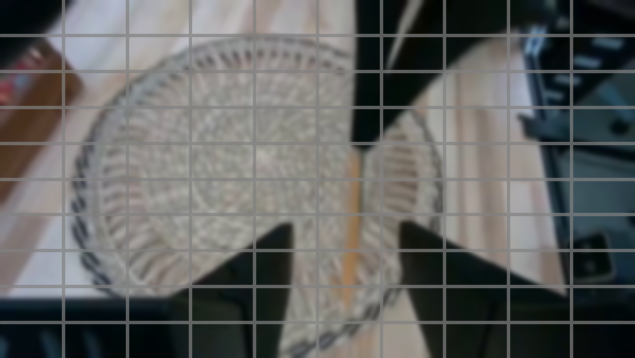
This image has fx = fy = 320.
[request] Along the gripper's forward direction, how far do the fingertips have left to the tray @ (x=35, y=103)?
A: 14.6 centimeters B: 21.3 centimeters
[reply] B
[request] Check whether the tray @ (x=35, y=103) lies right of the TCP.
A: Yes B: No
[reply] B
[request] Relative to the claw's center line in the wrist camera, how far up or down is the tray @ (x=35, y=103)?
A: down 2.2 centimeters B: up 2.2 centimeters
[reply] B
